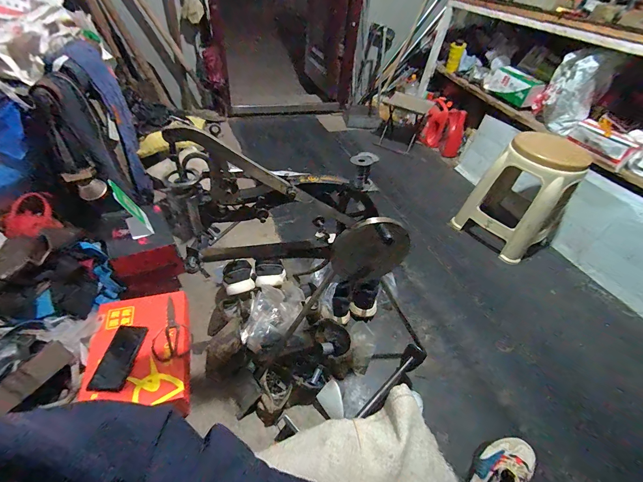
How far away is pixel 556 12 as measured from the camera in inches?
43.16

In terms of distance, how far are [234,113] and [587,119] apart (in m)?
1.574

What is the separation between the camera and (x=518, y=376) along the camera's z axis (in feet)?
2.716

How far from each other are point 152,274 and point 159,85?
109.2cm

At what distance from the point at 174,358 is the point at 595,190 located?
1481mm

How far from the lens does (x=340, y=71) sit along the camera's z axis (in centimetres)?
183.5

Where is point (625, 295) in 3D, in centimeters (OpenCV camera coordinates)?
(100.1, 18.0, 101.4)

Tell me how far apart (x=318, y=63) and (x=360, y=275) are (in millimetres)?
1549

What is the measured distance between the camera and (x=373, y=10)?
1602mm

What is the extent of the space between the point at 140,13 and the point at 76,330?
1.408m

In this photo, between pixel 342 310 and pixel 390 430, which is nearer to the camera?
pixel 390 430

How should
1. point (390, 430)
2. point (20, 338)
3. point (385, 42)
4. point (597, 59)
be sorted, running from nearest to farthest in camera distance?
point (390, 430)
point (20, 338)
point (597, 59)
point (385, 42)

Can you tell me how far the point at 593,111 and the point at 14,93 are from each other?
1.708 meters

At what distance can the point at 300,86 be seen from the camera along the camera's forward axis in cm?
206.1

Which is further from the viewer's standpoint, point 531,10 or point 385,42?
point 385,42

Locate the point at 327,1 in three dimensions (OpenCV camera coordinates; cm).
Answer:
(3.2, -133.2, 171.5)

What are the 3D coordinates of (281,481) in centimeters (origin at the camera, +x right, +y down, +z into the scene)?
(-4.5, 26.7, 34.3)

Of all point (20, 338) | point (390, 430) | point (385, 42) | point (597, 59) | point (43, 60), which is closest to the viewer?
point (390, 430)

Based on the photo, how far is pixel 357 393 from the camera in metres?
0.821

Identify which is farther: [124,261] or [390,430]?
[124,261]

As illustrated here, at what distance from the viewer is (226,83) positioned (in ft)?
5.327

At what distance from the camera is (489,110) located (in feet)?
4.702

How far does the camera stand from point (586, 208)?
1148 millimetres
